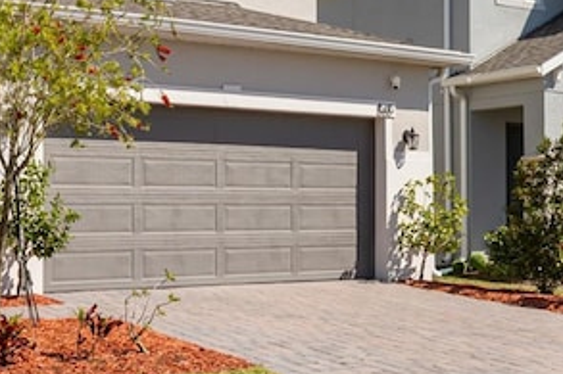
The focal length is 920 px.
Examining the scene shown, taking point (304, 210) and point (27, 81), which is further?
point (304, 210)

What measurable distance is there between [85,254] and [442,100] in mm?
9778

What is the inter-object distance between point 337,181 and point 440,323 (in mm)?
3846

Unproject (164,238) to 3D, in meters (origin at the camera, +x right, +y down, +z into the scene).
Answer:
(-1.54, 0.68, 12.04)

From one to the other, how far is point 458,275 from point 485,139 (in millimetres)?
3596

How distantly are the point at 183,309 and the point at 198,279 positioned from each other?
2.12 metres

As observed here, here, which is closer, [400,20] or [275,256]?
[275,256]

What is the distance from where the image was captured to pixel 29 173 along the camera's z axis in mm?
10227

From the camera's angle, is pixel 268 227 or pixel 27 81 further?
pixel 268 227

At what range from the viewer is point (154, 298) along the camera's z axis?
36.4 ft

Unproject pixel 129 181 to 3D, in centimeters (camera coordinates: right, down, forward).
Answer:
(-196, -7, 1174)

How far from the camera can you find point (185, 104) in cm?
1206

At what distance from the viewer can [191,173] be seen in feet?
40.4

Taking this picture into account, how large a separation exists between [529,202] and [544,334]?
3505 mm

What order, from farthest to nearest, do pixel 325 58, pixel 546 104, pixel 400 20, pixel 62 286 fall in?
pixel 400 20
pixel 546 104
pixel 325 58
pixel 62 286

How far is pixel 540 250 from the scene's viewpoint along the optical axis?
42.0 feet

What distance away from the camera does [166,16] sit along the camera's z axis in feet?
37.9

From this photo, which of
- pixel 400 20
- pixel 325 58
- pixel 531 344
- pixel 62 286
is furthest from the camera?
pixel 400 20

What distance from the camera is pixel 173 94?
1192cm

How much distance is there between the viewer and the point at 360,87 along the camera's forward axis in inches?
542

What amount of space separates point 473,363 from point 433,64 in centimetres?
710

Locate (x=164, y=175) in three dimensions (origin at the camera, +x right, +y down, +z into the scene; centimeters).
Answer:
(-154, -15, 1203)

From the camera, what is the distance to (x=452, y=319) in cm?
1072
